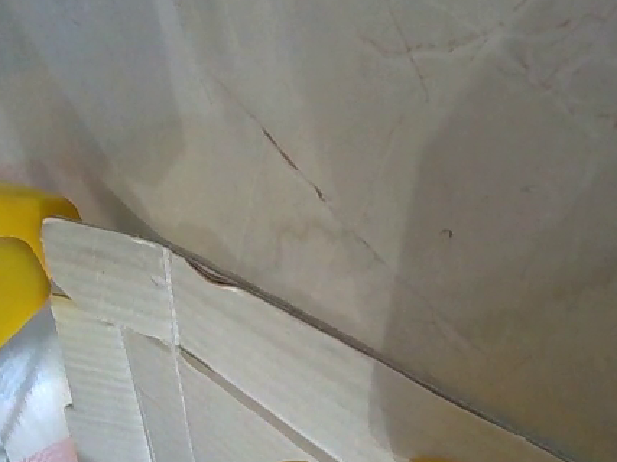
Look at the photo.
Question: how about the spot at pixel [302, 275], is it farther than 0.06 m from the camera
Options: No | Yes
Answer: Yes

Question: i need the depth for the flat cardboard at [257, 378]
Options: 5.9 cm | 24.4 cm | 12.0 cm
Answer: 12.0 cm

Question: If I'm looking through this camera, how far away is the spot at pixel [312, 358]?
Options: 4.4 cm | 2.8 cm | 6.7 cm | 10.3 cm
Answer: 10.3 cm

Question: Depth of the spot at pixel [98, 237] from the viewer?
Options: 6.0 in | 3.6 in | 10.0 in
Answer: 6.0 in

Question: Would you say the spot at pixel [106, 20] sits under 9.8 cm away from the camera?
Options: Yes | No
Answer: No

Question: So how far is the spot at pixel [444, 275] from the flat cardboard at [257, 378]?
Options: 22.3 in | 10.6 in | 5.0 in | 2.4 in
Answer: 2.4 in

